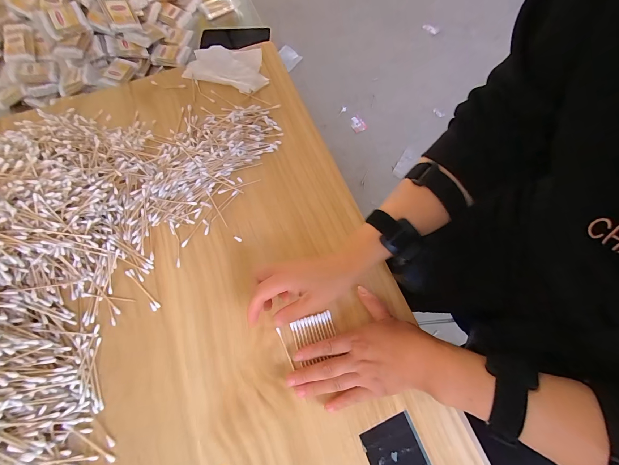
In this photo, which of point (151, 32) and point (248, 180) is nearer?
point (248, 180)

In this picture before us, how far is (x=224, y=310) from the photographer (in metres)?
0.34

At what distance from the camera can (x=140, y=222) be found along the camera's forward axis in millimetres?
387

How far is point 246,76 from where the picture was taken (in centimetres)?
49.4

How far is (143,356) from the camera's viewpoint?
32.8 centimetres

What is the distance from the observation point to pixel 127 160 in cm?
41.5

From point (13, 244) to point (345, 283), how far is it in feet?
1.28

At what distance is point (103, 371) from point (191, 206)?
235mm

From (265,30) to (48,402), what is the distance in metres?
0.78

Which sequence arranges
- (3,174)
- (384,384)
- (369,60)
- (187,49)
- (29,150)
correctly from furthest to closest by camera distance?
(369,60) → (187,49) → (29,150) → (3,174) → (384,384)

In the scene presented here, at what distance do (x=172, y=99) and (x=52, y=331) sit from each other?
413 mm

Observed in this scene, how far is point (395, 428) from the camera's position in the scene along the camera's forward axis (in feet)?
0.95

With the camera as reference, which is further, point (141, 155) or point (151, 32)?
point (151, 32)

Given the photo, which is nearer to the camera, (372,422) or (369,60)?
(372,422)

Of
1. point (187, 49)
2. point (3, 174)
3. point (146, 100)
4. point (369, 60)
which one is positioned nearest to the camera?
point (3, 174)

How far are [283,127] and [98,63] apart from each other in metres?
0.46

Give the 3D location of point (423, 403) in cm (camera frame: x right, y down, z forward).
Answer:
(12.9, 19.5, 29.6)

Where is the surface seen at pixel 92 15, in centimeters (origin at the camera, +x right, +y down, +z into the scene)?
(-46.2, -46.2, 55.4)

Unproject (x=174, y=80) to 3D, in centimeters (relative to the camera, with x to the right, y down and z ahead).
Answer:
(-26.3, -29.4, 50.6)

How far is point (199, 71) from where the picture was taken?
49.2 cm

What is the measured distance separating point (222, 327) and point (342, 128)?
1.06 metres

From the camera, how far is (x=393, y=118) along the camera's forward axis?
1.28 m

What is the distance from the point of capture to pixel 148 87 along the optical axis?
50.4 cm
